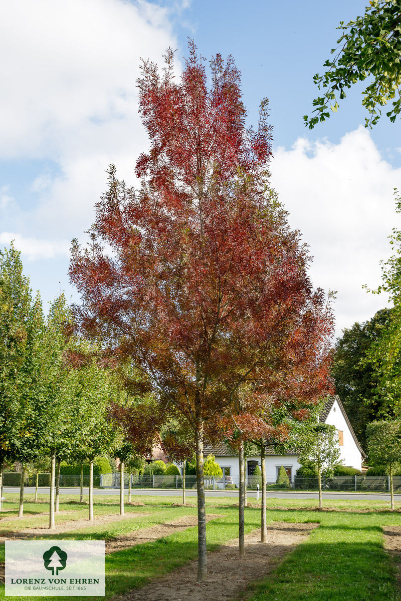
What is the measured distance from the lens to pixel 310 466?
29.3 m

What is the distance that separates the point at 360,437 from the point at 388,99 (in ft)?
175

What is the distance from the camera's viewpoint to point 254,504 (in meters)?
27.8

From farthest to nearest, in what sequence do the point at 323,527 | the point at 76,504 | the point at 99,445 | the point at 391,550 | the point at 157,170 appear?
the point at 76,504
the point at 99,445
the point at 323,527
the point at 391,550
the point at 157,170

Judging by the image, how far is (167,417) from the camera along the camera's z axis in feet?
33.3

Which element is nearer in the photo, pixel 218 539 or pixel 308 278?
pixel 308 278

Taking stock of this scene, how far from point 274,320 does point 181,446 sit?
10.3ft

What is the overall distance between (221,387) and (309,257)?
3.02 metres

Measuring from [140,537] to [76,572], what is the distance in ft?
21.9

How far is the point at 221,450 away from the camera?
49.8m

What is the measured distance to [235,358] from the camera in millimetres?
9242

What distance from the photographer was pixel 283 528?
18.7m

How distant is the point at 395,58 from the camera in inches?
230

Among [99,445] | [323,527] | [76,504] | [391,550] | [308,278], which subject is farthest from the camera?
[76,504]

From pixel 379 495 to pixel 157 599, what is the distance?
107 feet

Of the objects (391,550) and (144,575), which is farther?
(391,550)

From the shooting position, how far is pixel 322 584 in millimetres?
8930

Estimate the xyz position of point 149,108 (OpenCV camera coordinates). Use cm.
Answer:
(-106, -400, 1055)

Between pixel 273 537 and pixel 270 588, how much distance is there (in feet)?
25.4

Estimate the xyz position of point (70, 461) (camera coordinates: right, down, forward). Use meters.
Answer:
(-7.07, 8.76, 27.67)

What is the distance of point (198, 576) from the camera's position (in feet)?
31.7

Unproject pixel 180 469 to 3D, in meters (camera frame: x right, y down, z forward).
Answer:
(-1.90, 16.23, 48.81)

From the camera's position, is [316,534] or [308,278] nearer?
[308,278]
